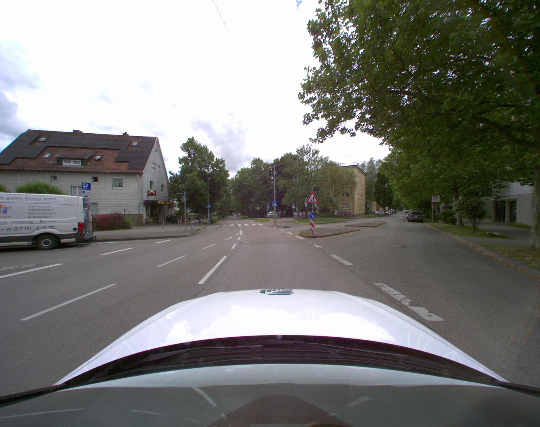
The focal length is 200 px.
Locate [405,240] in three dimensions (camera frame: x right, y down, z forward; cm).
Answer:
(686, 146, 1055)

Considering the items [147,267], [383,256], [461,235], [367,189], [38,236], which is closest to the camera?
[147,267]

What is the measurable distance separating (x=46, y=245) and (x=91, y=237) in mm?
1648

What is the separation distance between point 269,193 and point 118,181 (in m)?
40.8

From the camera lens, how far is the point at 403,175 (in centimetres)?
1812

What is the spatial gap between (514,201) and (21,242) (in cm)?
4005

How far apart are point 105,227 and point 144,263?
14976 millimetres

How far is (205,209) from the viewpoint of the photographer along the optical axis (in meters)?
32.4

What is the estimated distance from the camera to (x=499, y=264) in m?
5.55

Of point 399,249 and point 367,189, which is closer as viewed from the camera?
point 399,249

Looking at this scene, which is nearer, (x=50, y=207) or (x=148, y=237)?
(x=50, y=207)

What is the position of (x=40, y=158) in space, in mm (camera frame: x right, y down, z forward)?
(-26466, -6071, 22937)

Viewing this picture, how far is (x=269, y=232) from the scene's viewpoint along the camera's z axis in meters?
16.3

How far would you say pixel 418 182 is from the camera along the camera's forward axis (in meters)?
17.7

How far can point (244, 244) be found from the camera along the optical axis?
10060mm

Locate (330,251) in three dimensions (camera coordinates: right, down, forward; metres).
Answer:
(2.19, 1.51, 7.85)

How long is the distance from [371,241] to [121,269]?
10.5m

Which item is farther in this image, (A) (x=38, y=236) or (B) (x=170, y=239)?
(B) (x=170, y=239)

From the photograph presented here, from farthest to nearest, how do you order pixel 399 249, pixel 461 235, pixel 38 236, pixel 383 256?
1. pixel 461 235
2. pixel 38 236
3. pixel 399 249
4. pixel 383 256

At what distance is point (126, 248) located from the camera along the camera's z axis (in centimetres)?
973

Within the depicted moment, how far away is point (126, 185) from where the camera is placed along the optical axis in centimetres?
2366

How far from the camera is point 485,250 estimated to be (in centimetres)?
737

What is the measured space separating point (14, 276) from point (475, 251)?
47.7 feet
